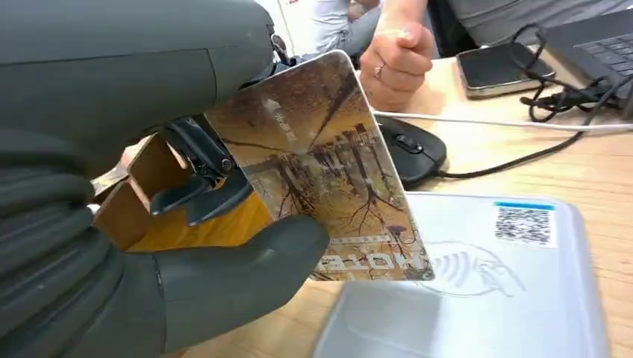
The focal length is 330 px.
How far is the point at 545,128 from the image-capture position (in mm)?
180

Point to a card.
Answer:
(328, 179)

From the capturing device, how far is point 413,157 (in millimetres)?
186

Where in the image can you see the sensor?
(485, 297)

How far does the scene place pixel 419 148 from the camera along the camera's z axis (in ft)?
0.62
